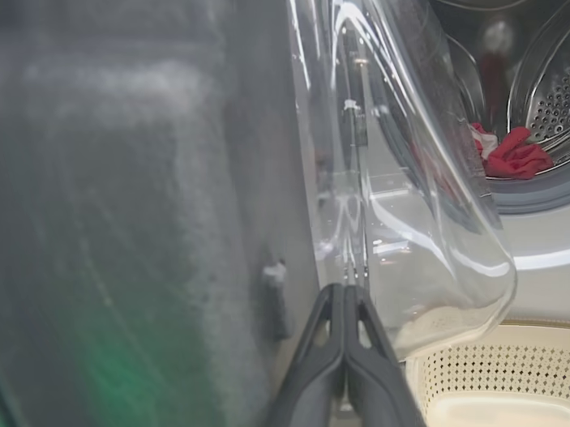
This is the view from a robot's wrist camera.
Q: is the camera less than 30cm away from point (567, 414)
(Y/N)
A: N
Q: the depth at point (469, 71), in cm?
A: Approximately 68.1cm.
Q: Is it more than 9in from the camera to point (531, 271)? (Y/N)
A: Y
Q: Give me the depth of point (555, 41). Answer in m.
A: I'd estimate 0.582m.
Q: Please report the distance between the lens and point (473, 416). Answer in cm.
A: Roughly 51.0cm from the viewpoint.
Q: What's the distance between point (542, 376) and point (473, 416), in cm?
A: Around 11.0cm, point to point.
